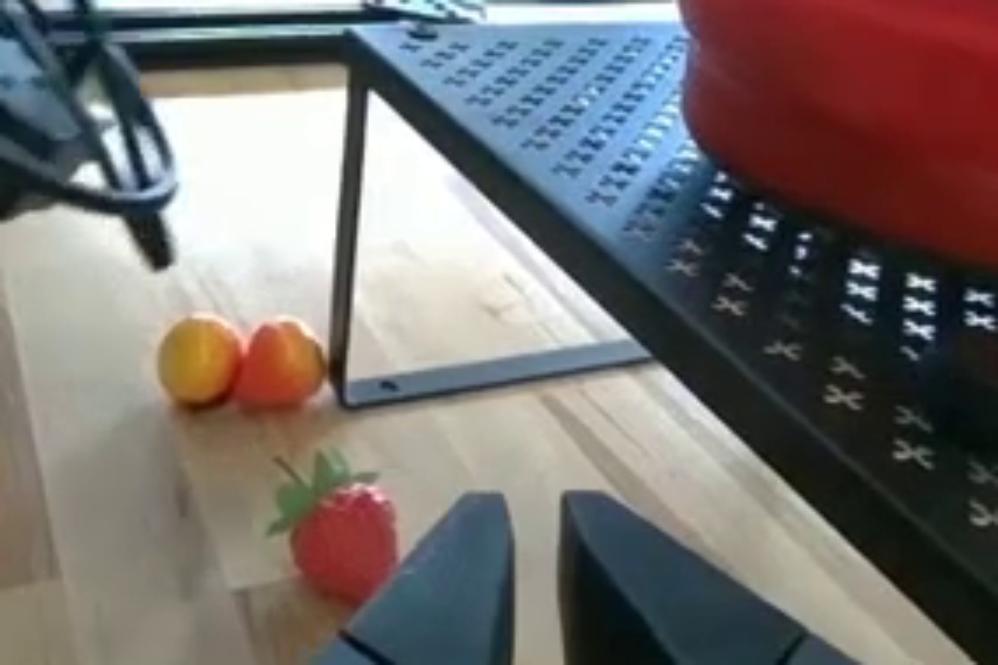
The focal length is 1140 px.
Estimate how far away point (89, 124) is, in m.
0.334
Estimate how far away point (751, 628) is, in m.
0.075
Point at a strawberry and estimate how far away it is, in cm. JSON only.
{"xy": [337, 512], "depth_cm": 31.8}
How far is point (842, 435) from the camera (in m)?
0.173
